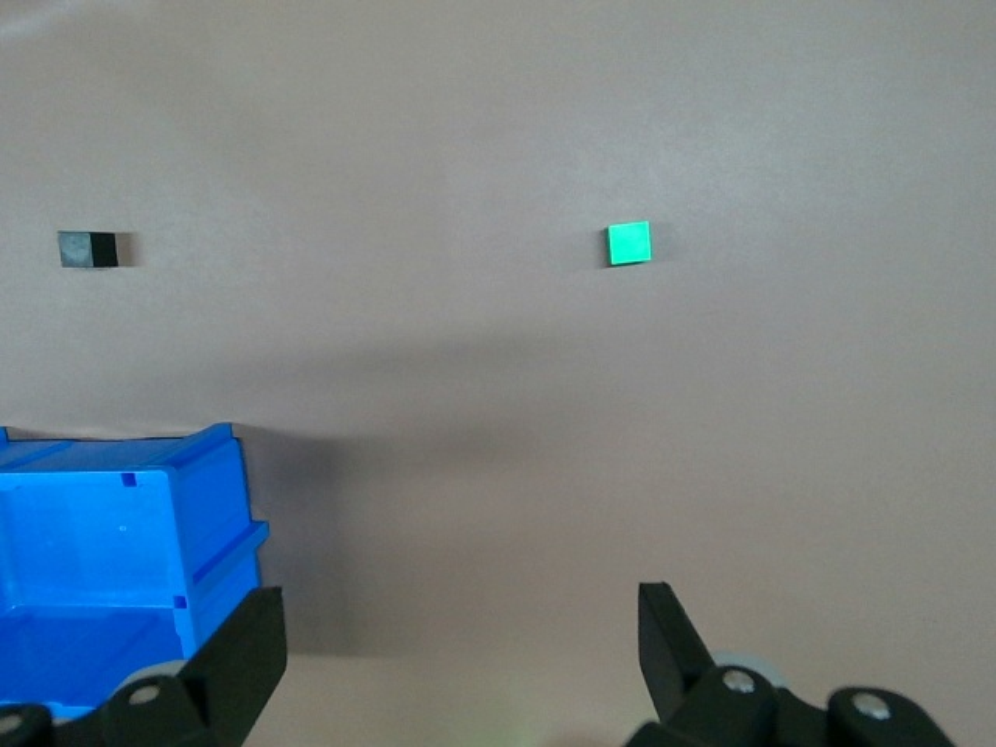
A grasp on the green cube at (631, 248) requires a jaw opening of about 1.5 inches.
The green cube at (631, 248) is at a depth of 21.7 inches.
